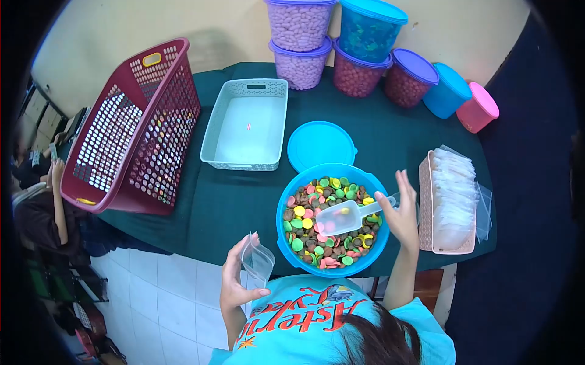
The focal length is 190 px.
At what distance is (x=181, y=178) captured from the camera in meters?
0.53

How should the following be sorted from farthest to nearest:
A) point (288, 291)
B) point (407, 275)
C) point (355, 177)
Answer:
point (355, 177) → point (288, 291) → point (407, 275)

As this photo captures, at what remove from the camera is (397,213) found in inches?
10.56

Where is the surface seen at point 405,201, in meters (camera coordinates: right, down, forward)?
(0.182, 0.042, 0.277)

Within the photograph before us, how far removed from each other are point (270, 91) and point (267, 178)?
0.32 m

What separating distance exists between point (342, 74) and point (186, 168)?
61.5 centimetres

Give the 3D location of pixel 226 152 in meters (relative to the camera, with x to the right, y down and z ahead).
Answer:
(-0.218, -0.075, 0.547)

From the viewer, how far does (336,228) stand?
1.142ft

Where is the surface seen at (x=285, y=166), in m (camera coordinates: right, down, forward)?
(-0.035, -0.030, 0.550)

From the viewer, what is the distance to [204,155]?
47.3cm

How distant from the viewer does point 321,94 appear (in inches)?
25.52

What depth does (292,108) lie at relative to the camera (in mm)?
630

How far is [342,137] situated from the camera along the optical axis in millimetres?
564

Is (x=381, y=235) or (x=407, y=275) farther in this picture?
(x=381, y=235)

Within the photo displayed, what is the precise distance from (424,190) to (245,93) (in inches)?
27.09

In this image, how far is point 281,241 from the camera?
303mm

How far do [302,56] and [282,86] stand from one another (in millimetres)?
135

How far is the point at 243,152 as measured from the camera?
54.6 centimetres

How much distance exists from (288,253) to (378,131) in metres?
0.51

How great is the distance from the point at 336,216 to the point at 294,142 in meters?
0.29

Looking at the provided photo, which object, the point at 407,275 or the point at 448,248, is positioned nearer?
the point at 407,275

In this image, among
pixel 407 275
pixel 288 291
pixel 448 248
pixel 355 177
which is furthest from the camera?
pixel 448 248

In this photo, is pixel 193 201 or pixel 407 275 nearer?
pixel 407 275
